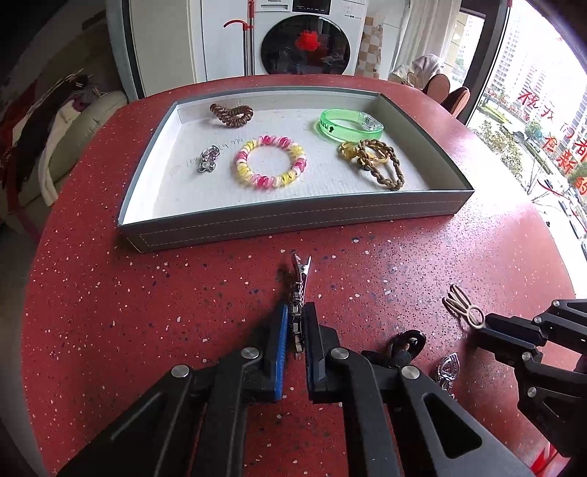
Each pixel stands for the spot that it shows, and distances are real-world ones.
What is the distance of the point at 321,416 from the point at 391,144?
279mm

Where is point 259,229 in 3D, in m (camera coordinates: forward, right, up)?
(0.149, -0.024, 0.014)

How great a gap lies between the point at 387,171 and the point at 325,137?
7.6 centimetres

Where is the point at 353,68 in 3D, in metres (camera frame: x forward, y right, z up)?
(1.002, 0.343, 1.093)

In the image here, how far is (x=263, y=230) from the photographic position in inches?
5.96

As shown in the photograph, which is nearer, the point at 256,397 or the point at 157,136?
the point at 256,397

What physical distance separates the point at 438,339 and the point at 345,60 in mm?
1420

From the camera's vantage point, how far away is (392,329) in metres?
0.130

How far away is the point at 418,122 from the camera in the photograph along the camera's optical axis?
29.9cm

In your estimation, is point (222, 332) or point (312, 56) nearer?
point (222, 332)

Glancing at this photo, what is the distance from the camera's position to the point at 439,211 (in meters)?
0.175

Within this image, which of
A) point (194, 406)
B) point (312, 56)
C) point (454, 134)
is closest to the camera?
point (194, 406)

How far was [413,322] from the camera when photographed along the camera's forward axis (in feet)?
0.434

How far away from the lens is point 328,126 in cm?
21.5

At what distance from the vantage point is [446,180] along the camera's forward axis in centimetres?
18.9

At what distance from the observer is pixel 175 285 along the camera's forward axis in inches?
5.33

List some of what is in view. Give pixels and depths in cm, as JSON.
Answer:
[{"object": "silver clip", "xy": [299, 294], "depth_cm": 13.3}, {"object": "gray tray", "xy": [294, 217], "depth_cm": 14.4}]

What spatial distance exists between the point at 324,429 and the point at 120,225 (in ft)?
0.569
